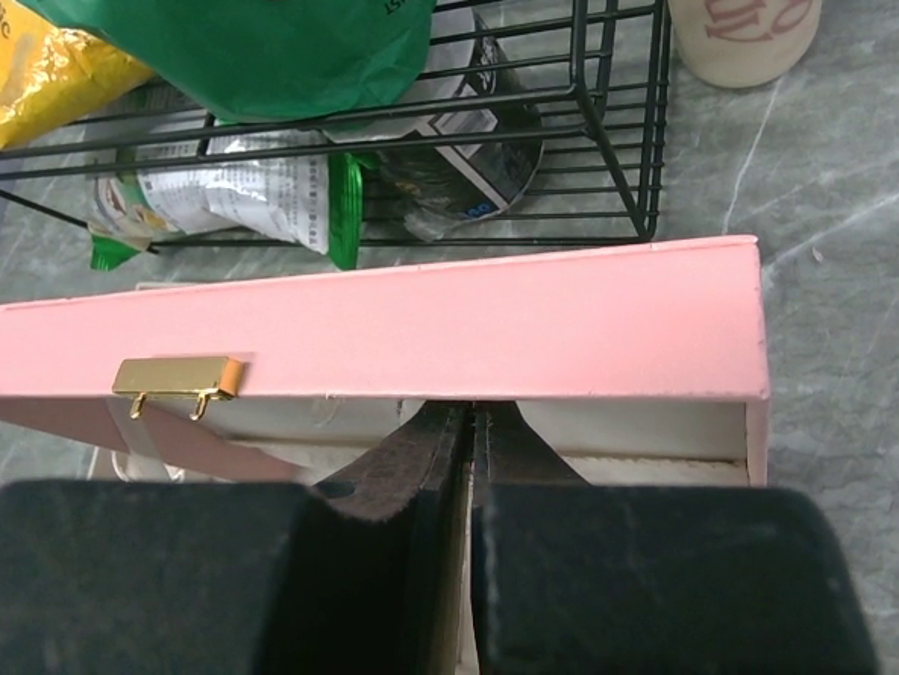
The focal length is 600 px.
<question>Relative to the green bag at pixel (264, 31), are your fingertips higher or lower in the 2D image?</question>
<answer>Lower</answer>
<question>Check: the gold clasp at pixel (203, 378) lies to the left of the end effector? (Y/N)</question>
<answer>Y</answer>
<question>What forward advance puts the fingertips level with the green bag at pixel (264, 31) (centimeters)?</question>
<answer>12.1 cm</answer>
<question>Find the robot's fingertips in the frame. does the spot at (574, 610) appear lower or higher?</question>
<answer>Lower</answer>
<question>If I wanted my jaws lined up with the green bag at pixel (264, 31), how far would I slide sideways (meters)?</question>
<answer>Left by 0.075 m</answer>
